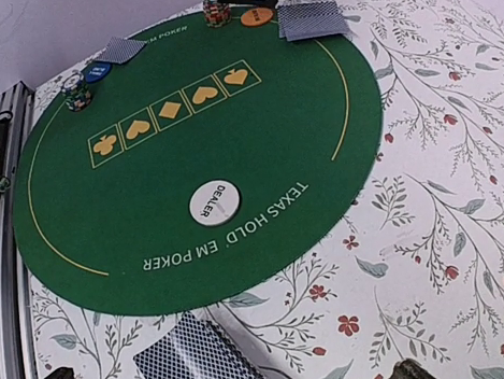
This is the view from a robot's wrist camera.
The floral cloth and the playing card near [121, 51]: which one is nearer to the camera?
floral cloth
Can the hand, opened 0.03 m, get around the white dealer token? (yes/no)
no
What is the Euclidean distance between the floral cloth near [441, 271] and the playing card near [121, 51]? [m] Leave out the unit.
0.535
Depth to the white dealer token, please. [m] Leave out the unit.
0.335
